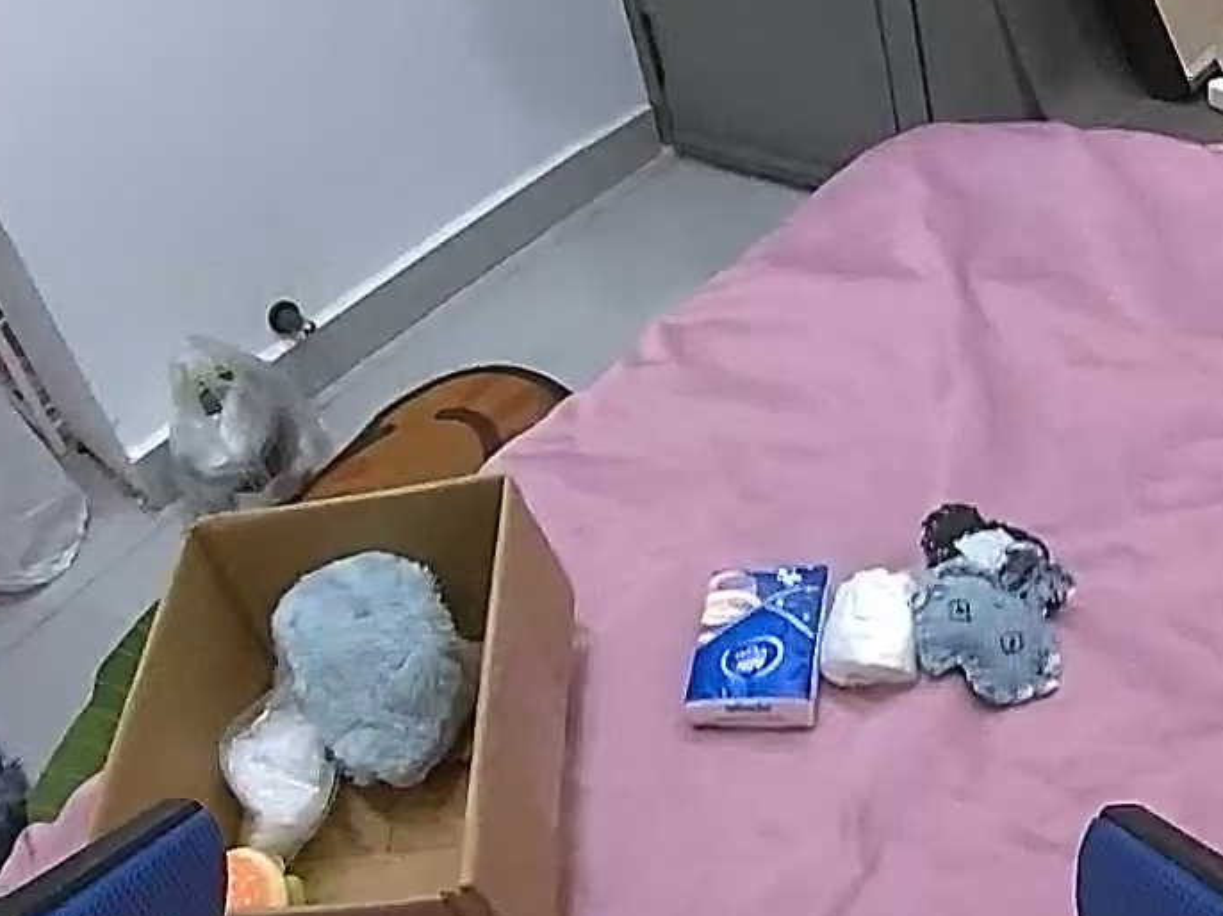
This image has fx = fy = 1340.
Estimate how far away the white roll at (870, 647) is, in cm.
55.4
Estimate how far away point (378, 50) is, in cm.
159.2
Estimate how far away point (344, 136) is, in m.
1.602
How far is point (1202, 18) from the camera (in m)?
0.897
